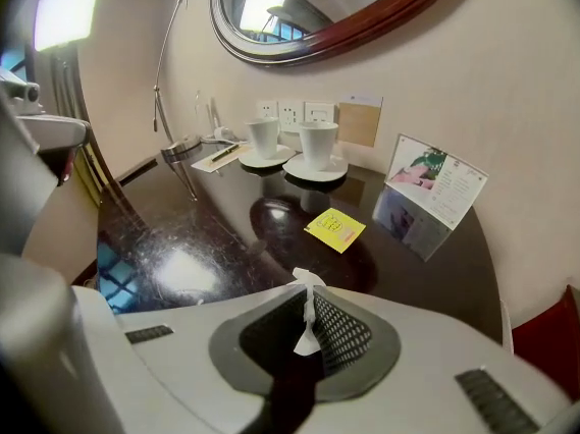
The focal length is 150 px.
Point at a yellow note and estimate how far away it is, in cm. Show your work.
Location: (335, 230)
Endpoints: (317, 216), (353, 240)
Size in the image = √((353 − 317)² + (240 − 216)²) = 43 px
Physical size ≈ 6.5 cm
Depth = focal length × physical size / size in the image = 150 × 6.5 / 43 = 22.7 cm
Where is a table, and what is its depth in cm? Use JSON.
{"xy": [189, 249], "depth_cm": 18.0}
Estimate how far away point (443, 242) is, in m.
0.194
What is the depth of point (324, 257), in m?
0.181
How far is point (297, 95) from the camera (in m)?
0.369
